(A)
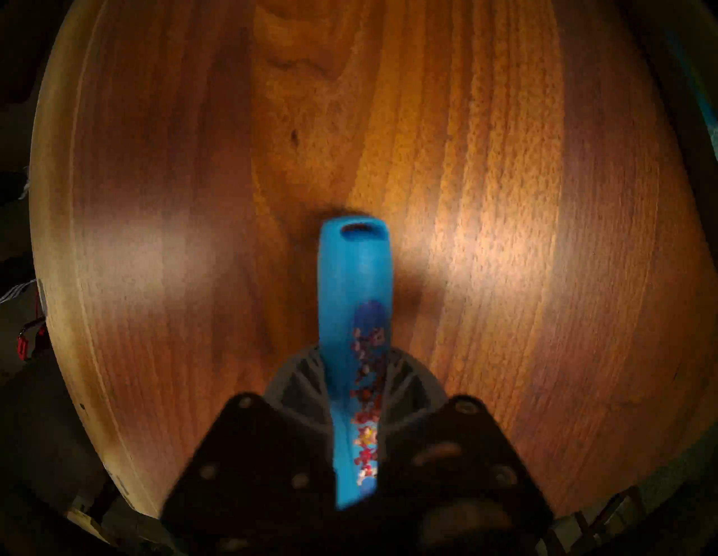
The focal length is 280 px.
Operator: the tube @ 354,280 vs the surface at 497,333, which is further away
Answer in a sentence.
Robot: My answer is the surface at 497,333.
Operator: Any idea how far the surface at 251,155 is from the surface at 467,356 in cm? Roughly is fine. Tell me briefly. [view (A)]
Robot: Straight line: 13 centimeters.
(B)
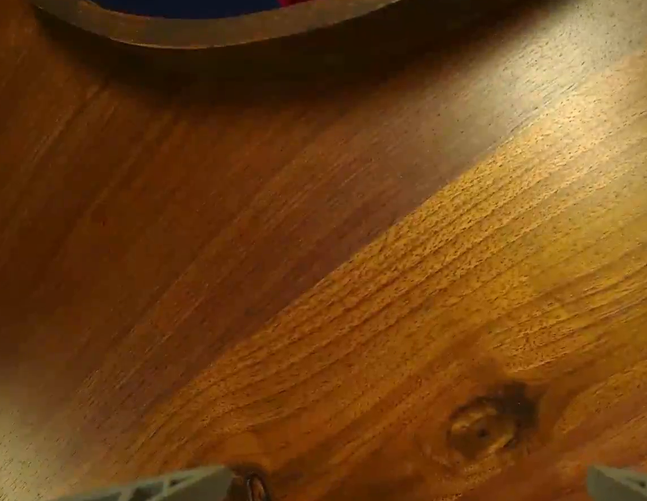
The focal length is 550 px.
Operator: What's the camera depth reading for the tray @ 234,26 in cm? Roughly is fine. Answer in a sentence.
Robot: It's roughly 25 centimeters from the lens.
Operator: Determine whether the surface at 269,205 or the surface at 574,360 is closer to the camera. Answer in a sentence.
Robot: Pretty sure it's the surface at 574,360.
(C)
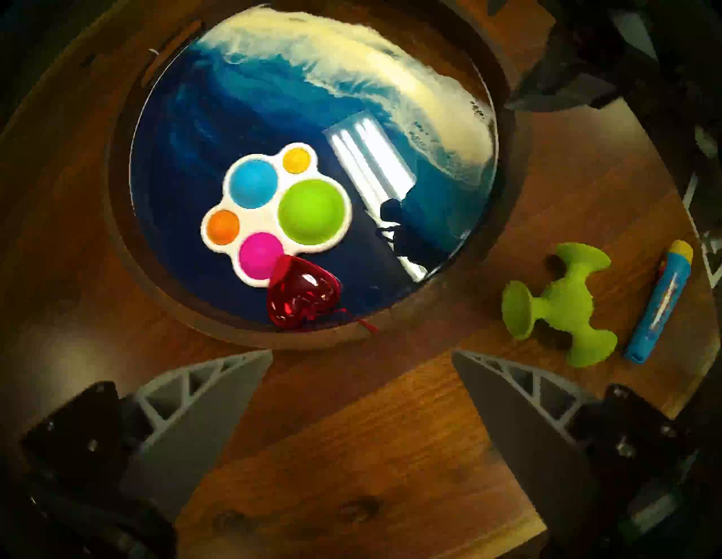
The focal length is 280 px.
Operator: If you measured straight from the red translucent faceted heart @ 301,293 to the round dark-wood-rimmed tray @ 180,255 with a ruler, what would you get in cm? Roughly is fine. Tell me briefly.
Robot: Best guess: 14 centimeters.
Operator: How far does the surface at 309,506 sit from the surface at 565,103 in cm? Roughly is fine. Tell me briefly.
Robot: Just about 38 centimeters.
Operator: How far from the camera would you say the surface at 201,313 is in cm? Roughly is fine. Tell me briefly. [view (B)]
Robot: Approximately 30 centimeters.
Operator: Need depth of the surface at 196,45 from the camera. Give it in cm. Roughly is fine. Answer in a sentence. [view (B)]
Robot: It's 25 centimeters away.
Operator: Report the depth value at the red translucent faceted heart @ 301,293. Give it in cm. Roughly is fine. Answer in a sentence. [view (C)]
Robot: I'd estimate 23 centimeters.
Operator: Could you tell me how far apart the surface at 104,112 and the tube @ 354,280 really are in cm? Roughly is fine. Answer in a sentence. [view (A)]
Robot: They're about 13 centimeters apart.
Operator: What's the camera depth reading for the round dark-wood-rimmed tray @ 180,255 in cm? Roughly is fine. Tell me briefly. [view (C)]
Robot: About 25 centimeters from the camera.
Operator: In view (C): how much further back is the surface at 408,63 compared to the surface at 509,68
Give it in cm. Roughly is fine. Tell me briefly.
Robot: Looks like 4 centimeters.
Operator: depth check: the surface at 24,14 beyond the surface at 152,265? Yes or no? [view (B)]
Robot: yes
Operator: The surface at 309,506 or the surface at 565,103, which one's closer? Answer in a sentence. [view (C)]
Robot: The surface at 565,103 is closer to the camera.
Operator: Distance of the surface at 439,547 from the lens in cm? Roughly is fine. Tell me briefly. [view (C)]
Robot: Close to 24 centimeters.
